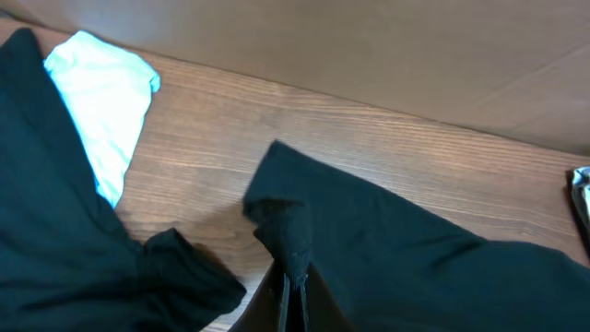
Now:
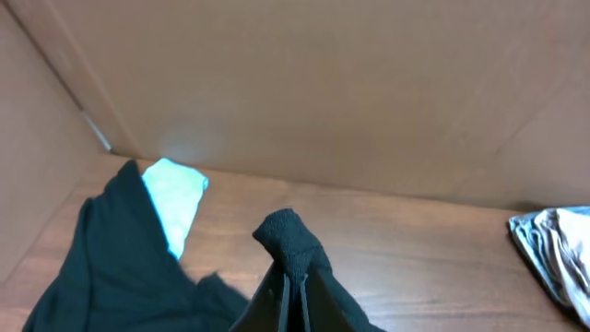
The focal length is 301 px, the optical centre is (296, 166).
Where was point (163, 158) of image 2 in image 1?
[82, 31]
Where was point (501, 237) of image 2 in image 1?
[557, 190]
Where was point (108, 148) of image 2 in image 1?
out of view
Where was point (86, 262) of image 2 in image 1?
out of view
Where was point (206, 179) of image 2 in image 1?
[155, 76]
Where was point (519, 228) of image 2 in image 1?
[588, 186]
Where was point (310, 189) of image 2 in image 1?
[316, 102]
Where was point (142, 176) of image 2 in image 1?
[46, 61]
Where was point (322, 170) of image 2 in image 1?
[340, 77]
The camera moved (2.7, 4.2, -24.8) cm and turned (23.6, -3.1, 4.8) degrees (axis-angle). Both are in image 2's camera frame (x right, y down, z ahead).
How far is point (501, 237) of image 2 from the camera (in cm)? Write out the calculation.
Match in image 1: (557, 190)
Lens distortion: small
Without the rotation = (557, 190) rotated by (-23.6, 3.1, -4.8) degrees = (627, 304)
Shift in x = 627 − 501 = 126 px
Pixels from centre = 627 − 296 = 331 px
Depth = (focal length × move right − pixels from centre × move ahead) / shift = (301 × 2.7 − 331 × (-24.8)) / 126 = (812.7 − (-8208.8)) / 126 = 9021.5 / 126 = 71.6 cm
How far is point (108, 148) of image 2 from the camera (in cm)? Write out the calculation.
Match in image 1: out of view, so can't triangulate
Estimated depth ≈ 76.8 cm
